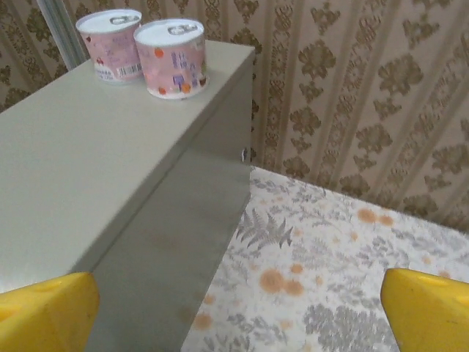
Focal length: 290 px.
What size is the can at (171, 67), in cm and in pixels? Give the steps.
Actual size ≈ 9.2 cm
Edge pixels: (168, 19), (174, 98)
Size in the image = √((174 − 168)² + (98 − 19)²) = 79 px
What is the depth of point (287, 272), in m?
0.546
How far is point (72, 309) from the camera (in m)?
0.080
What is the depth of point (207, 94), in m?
0.330
